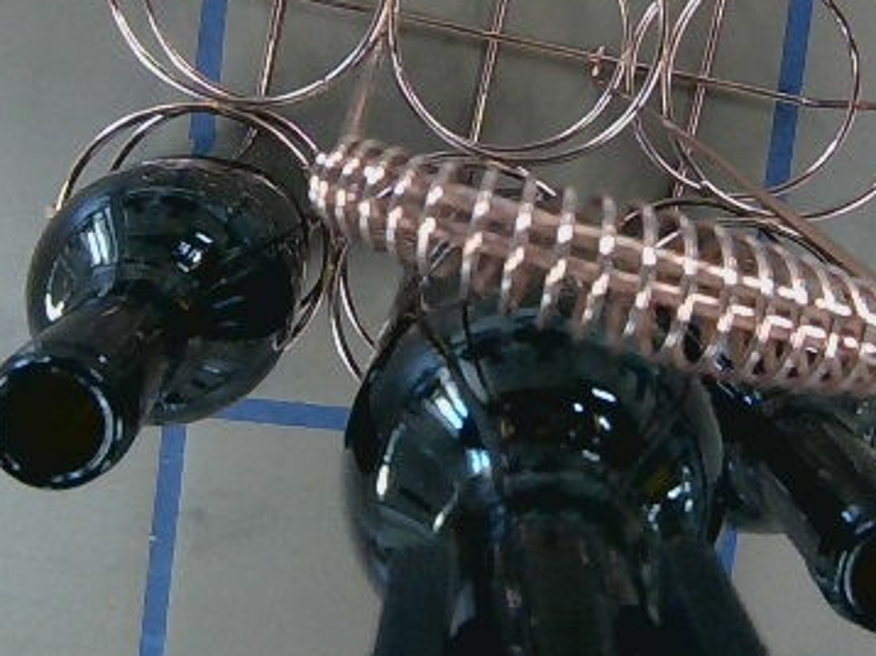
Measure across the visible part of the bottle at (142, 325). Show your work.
Physical size ≈ 6.6 cm
Opposite edges: (27, 287), (271, 368)
Size in the image = √((271 - 27)² + (368 - 287)²) = 257 px
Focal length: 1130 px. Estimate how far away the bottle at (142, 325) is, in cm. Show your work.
Distance = focal length · physical size / size in the image = 1130 · 6.6 / 257 = 29.0 cm
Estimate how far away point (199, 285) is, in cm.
27.7
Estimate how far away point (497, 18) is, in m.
0.454
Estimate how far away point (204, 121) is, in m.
0.453
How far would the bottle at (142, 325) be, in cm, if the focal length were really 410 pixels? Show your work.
Distance = focal length · physical size / size in the image = 410 · 6.6 / 257 = 10.5 cm
